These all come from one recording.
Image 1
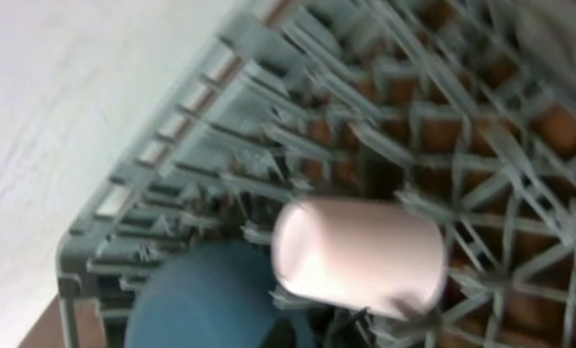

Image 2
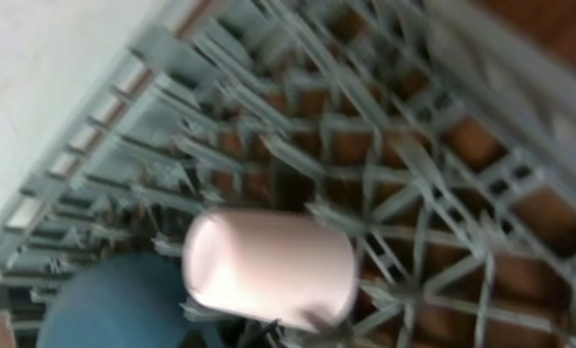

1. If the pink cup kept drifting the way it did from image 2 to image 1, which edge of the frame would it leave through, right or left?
Right.
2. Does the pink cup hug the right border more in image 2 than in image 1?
No.
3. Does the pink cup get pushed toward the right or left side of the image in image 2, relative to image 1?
Left.
